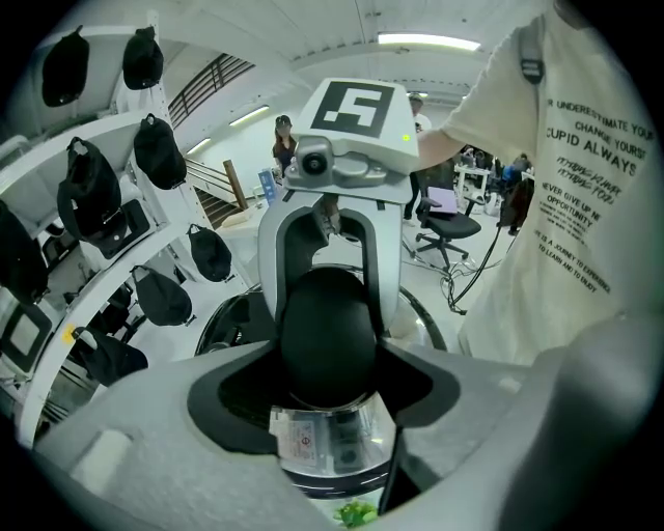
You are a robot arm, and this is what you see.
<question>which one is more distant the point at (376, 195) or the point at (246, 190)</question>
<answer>The point at (246, 190)</answer>
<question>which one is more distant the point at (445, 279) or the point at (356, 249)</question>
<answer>The point at (356, 249)</answer>
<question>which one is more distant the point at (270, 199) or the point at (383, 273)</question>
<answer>The point at (270, 199)</answer>
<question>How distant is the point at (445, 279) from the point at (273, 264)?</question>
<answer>1.60 m</answer>
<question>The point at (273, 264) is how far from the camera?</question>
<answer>0.11 m</answer>
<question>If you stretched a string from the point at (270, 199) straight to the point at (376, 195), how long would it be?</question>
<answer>1.36 m</answer>
